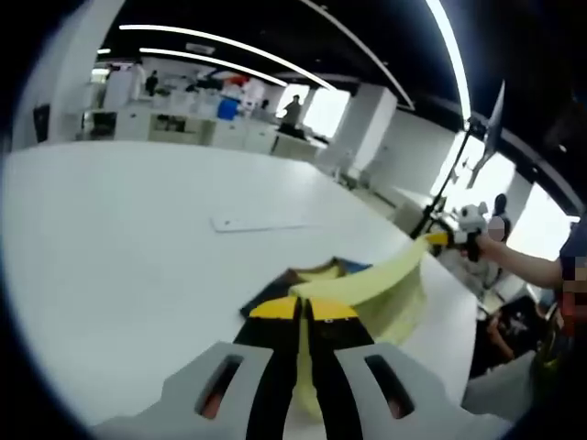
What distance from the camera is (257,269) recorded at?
31.3cm

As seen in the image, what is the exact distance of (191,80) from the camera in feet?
15.542

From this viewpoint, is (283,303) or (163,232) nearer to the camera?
(283,303)

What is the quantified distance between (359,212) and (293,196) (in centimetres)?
29.5

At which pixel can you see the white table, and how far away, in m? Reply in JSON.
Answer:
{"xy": [138, 248], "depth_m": 0.228}

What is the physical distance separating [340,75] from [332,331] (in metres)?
5.626

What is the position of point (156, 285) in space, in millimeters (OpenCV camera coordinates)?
(-198, 96, 200)

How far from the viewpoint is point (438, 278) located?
530mm

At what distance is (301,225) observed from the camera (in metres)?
0.504

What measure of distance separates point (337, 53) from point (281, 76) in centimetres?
333.3

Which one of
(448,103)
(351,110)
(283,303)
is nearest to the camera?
(283,303)

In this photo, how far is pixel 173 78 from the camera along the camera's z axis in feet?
14.184

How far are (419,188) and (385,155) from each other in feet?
4.139

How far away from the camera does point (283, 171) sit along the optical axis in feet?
2.842

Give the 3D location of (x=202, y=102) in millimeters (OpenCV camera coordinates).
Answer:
(-1105, -1265, 1704)

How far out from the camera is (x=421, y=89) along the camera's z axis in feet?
9.304

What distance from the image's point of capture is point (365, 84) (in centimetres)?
375.3

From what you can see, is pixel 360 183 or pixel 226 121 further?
pixel 360 183

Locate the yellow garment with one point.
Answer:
(367, 284)
